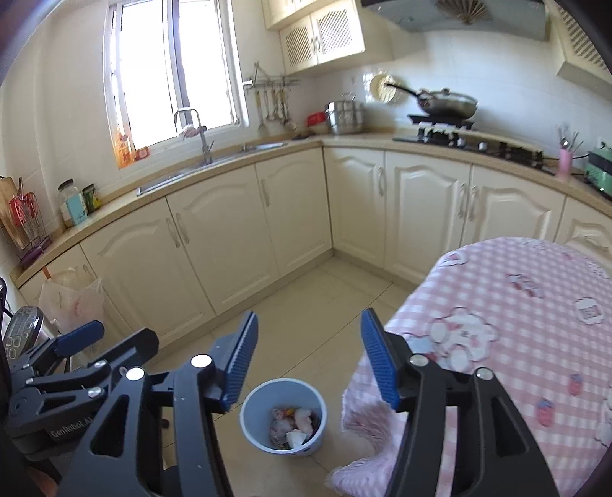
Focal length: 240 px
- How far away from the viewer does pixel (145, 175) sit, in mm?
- It's about 1133 mm away.
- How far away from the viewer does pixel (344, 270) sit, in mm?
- It's about 1474 mm away.
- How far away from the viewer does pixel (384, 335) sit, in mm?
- It's about 96 mm away.
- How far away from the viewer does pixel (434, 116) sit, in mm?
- It's about 841 mm away.
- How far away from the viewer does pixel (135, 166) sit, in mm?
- It's about 1069 mm away.
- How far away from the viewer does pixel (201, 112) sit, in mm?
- It's about 1349 mm away.
